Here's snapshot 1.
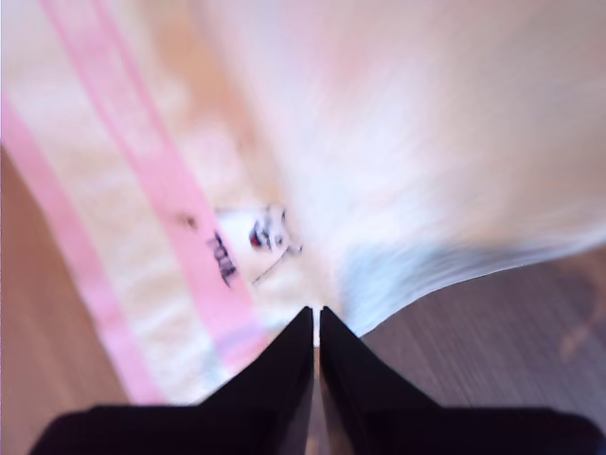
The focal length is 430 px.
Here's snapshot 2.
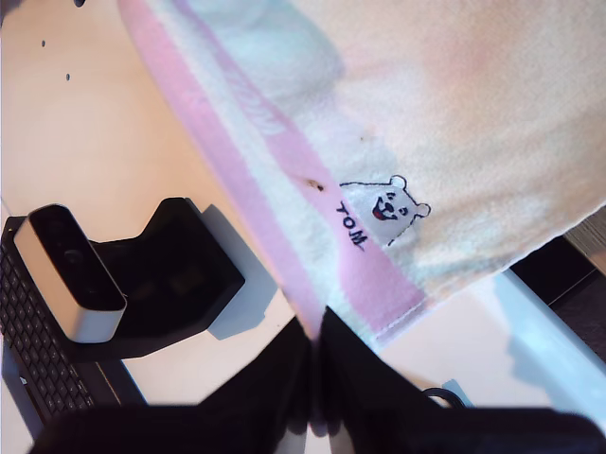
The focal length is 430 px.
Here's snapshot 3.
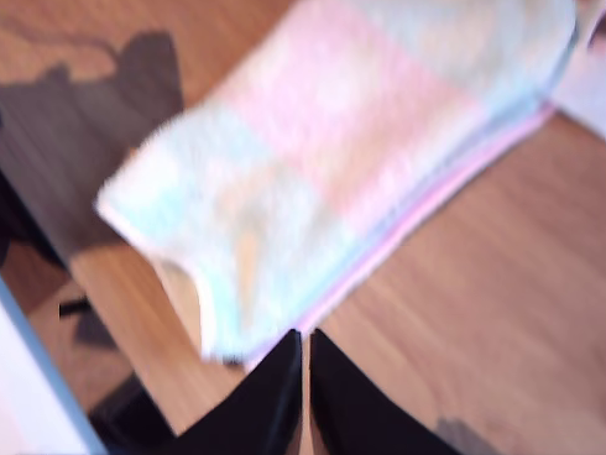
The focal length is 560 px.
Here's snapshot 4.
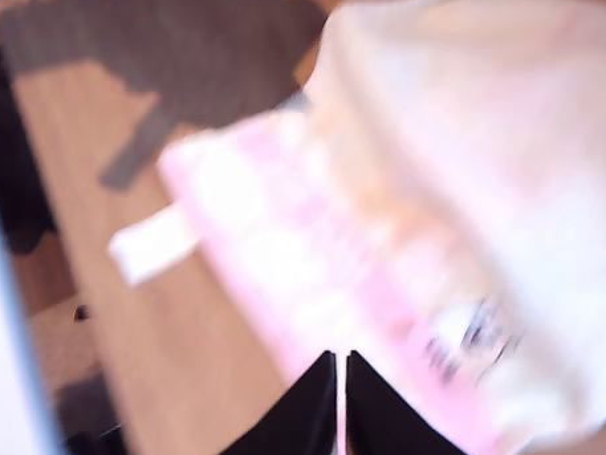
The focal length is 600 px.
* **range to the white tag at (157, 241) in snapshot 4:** 30.7 cm
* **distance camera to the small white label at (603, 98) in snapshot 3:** 26.0 cm
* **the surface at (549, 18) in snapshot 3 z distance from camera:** 26.3 cm
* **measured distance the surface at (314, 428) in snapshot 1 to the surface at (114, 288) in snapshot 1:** 10.7 cm
